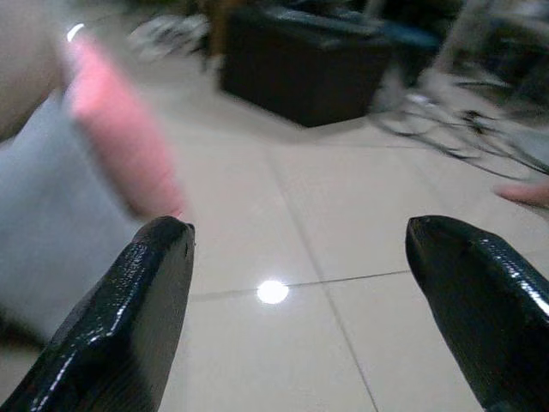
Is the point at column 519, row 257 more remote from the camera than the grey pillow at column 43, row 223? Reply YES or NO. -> NO.
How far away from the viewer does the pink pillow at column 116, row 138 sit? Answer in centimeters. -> About 56.7 cm.
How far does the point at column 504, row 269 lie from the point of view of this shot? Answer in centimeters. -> About 6.7 cm.
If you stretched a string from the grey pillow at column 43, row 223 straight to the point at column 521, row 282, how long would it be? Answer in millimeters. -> About 453 mm.
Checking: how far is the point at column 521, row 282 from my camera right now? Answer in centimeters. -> About 6.4 cm.
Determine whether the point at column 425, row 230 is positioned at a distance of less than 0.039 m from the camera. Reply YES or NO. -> NO.
